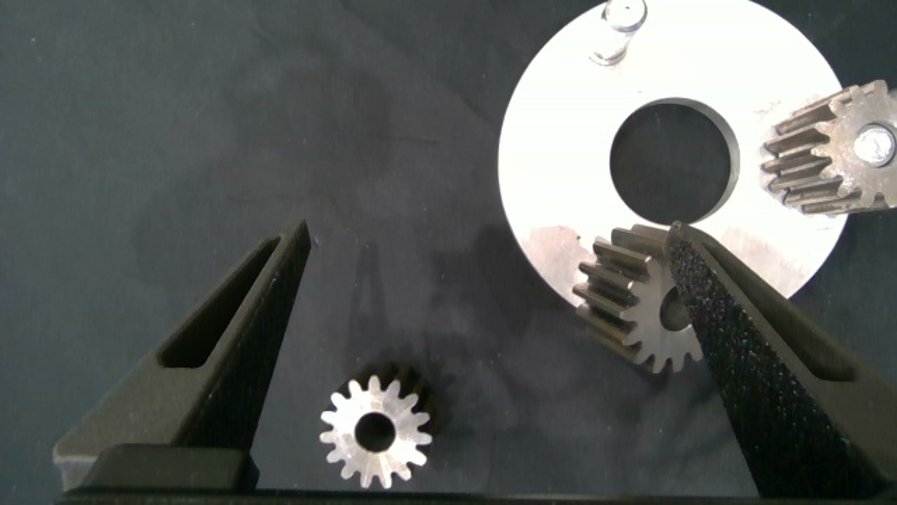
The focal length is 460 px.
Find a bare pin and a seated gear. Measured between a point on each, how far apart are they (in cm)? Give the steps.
Bare pin: at (615, 28), depth ≈ 15.9 cm
Seated gear: at (834, 147), depth ≈ 14.8 cm
Offset in the image plane ≈ 8.1 cm
Depth offset = 15.9 - 14.8 = 1.1 cm
Distance = √(offset in the image plane² + depth offset²) = √(8.1² + 1.1²) = 8.2 cm
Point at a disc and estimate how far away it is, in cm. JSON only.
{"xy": [562, 140], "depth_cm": 18.0}
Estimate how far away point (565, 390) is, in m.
0.19
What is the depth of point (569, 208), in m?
0.18
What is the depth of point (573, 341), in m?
0.19
